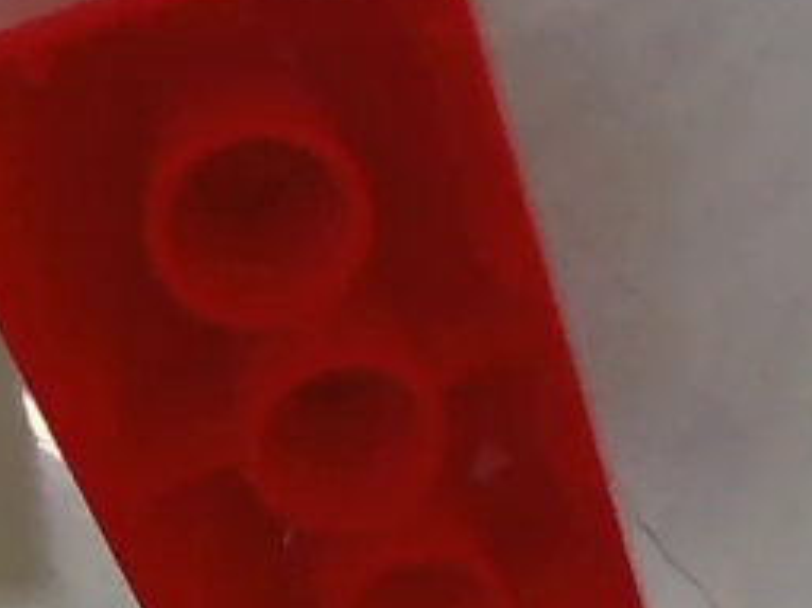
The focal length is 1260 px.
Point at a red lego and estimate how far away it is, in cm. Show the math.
Location: (211, 151)
Opposite edges: (66, 454), (548, 288)
Span in the image = sqrt((548 - 66)^2 + (454 - 288)^2) = 510 px
Actual span: about 3.2 cm
Distance from the camera = focal length * actual span / span in the image = 1260 * 3.2 / 510 = 7.9 cm
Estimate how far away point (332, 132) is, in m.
0.07
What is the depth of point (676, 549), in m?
0.12
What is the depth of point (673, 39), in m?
0.10
